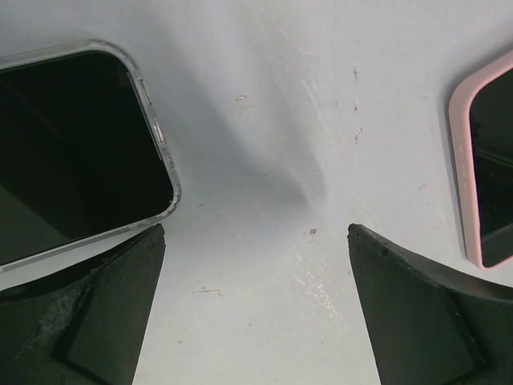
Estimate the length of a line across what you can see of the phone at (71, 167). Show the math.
Real size: about 7.6 cm
Endpoints: (35, 51), (94, 240)
Size in the image = sqrt((94 - 35)^2 + (240 - 51)^2) = 198 px
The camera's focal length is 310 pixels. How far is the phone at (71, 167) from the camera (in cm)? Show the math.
Distance from the camera = focal length * real size / size in the image = 310 * 7.6 / 198 = 11.9 cm
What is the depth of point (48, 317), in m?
0.068
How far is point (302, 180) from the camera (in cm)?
16.3
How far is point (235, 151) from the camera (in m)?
0.146
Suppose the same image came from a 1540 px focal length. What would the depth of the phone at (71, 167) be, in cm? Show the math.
Distance from the camera = focal length * real size / size in the image = 1540 * 7.6 / 198 = 59.1 cm
